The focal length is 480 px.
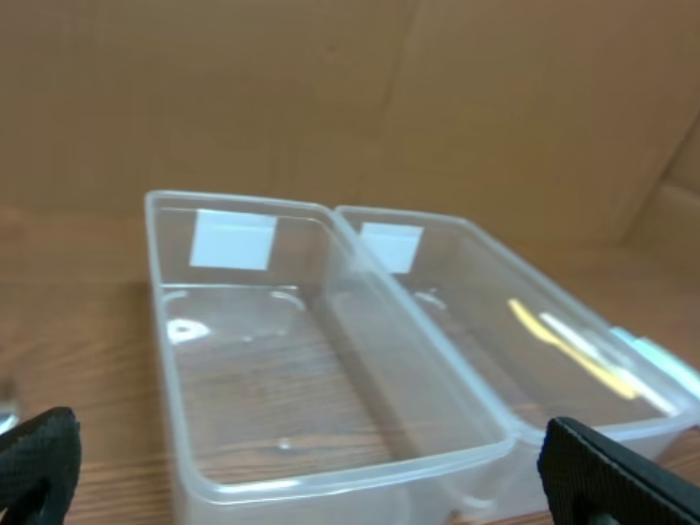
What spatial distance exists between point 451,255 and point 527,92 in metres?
0.332

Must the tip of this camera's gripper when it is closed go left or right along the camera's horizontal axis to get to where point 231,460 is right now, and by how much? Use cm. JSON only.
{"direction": "left", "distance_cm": 7.2}

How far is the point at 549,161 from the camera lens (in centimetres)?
85.0

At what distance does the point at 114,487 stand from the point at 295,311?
0.250 meters

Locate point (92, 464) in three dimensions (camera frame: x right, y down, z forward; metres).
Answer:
(-0.160, 0.126, 0.281)

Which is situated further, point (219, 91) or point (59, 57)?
point (219, 91)

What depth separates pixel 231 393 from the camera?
14.43 inches

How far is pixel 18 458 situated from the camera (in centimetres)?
7.1

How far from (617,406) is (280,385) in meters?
0.299

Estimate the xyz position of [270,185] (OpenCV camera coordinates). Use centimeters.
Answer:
(-11.0, -10.5, 64.7)

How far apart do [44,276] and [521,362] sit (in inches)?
19.34

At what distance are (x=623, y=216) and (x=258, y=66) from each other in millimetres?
834

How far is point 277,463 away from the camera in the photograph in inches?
12.74

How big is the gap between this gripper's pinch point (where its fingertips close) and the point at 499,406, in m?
0.222

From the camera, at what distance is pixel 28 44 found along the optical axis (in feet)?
1.471

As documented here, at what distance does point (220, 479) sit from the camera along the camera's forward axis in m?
0.300

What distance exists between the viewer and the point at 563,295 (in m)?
0.467

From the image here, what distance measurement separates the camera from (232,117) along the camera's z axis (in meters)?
0.576

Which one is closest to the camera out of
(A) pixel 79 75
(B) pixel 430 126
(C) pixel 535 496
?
(C) pixel 535 496

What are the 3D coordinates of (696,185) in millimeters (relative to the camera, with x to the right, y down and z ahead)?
(660, -146, 955)

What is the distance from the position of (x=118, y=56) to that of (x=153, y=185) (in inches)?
6.06

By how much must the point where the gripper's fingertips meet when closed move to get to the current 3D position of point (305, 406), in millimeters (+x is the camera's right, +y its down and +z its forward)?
(-28, 81, 284)

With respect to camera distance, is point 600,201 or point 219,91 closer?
point 219,91

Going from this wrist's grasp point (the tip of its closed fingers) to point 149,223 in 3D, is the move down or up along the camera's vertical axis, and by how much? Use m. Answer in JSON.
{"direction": "up", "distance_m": 0.064}

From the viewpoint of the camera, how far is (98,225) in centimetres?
53.3

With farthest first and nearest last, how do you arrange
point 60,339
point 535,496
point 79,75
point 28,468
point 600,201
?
point 600,201, point 79,75, point 60,339, point 535,496, point 28,468

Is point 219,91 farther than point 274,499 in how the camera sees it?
Yes
